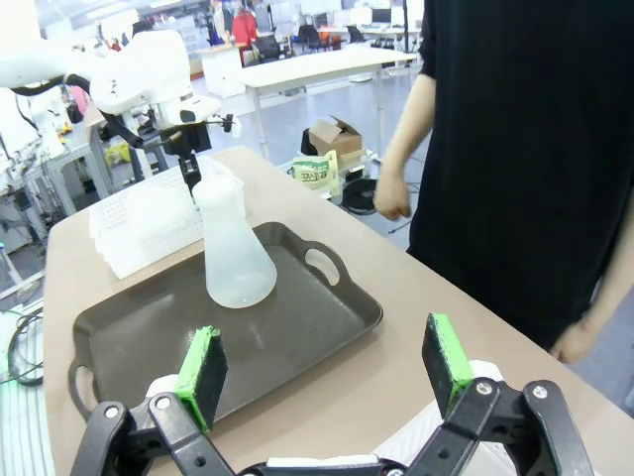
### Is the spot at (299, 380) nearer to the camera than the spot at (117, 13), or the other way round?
the spot at (299, 380)

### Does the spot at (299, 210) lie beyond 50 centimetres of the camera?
yep

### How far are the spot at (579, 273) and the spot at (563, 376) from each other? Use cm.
about 14.9 centimetres

